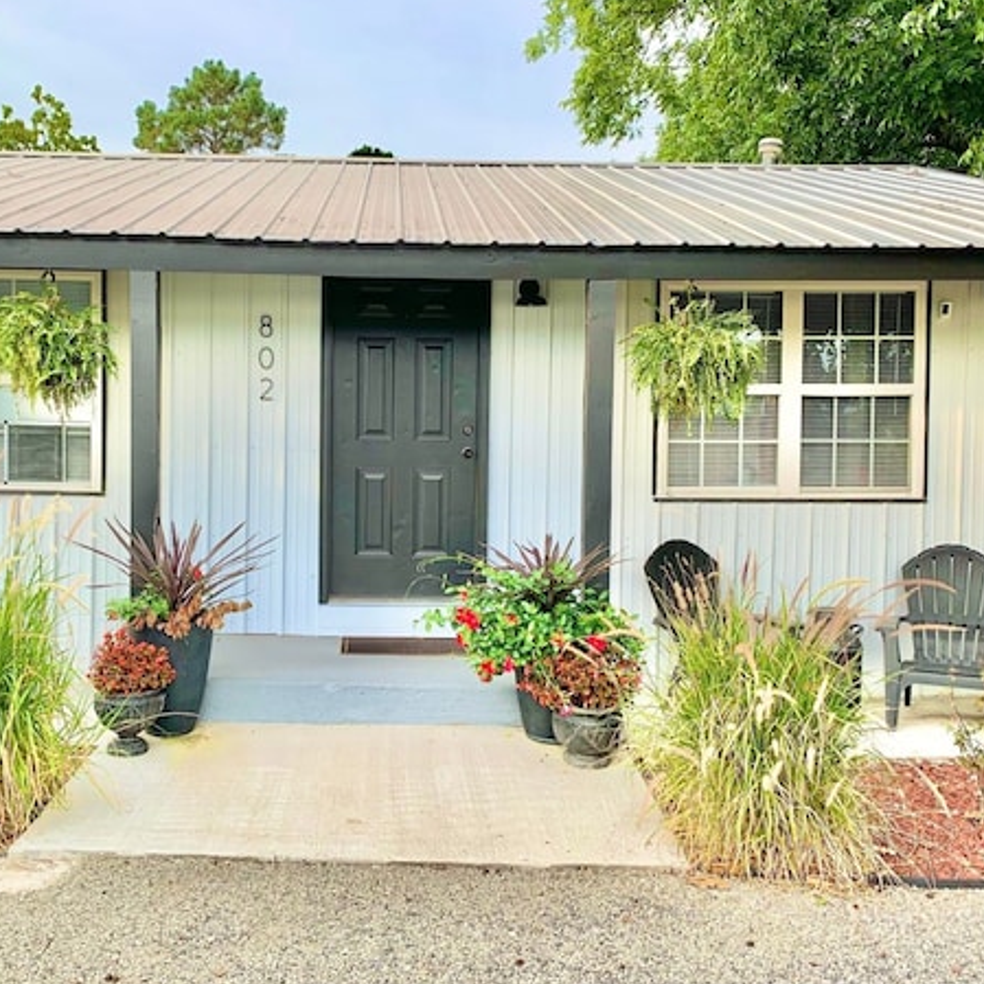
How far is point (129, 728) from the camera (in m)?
3.643
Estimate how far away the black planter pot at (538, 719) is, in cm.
386.3
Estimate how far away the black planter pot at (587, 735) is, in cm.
357.0
